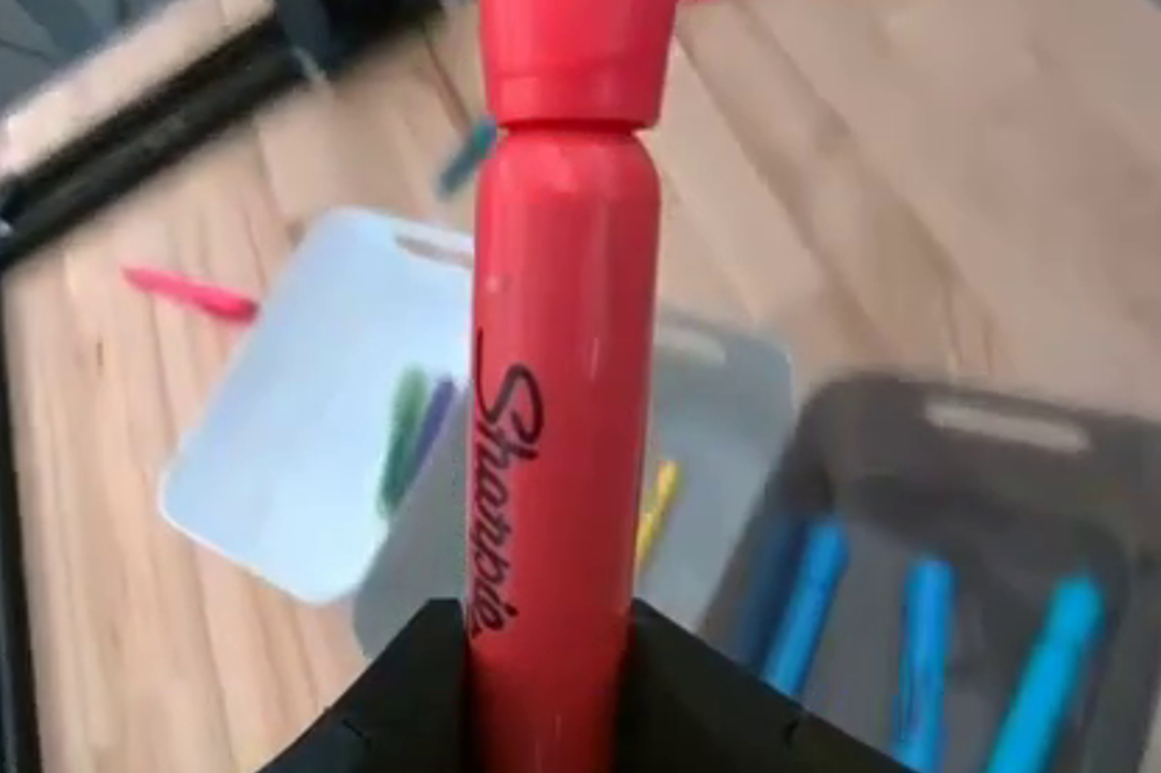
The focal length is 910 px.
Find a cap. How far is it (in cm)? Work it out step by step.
Position in the image: (570, 46)
Endpoints: (484, 54), (665, 54)
Span in pixels = 665 − 484 = 181 px
Physical span ≈ 1.7 cm
Distance from the camera = focal length × physical span / span in pixels = 910 × 1.7 / 181 = 8.5 cm
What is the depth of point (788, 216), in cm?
48.8
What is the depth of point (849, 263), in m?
0.47
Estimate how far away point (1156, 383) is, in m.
0.39
